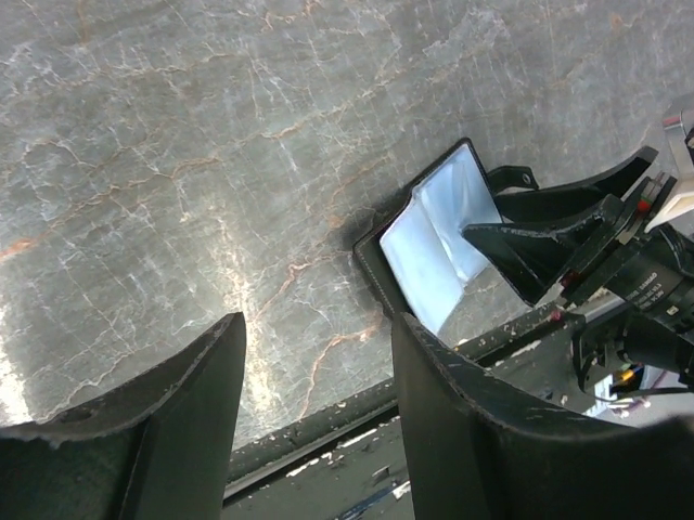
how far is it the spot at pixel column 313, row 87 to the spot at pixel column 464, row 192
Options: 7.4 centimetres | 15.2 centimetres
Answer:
15.2 centimetres
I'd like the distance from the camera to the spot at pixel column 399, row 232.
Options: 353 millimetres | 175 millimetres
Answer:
353 millimetres
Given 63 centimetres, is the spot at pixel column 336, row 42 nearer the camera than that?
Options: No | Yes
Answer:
Yes
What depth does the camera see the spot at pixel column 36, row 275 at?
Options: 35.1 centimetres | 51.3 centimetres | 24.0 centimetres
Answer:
24.0 centimetres
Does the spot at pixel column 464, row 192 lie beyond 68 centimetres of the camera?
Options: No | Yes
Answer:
No
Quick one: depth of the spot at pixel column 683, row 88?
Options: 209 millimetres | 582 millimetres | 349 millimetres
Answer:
582 millimetres
